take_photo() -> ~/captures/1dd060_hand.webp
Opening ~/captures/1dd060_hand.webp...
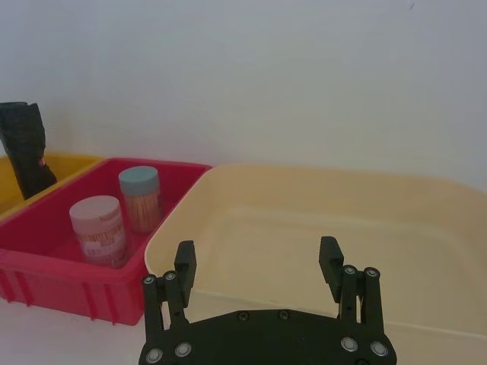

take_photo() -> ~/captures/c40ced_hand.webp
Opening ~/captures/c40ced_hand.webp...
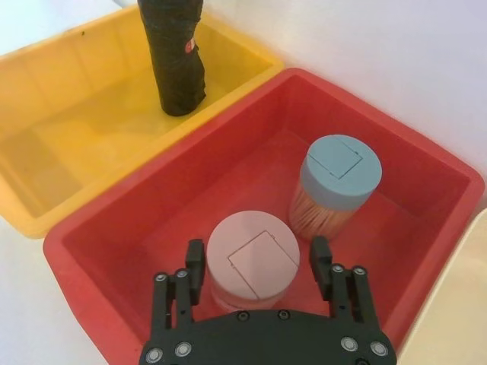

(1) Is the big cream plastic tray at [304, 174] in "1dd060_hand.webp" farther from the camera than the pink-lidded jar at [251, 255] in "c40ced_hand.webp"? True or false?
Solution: True
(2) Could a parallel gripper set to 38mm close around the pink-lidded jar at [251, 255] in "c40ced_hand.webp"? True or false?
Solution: False
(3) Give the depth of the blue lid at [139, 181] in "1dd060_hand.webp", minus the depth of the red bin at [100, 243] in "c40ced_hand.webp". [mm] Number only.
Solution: 178
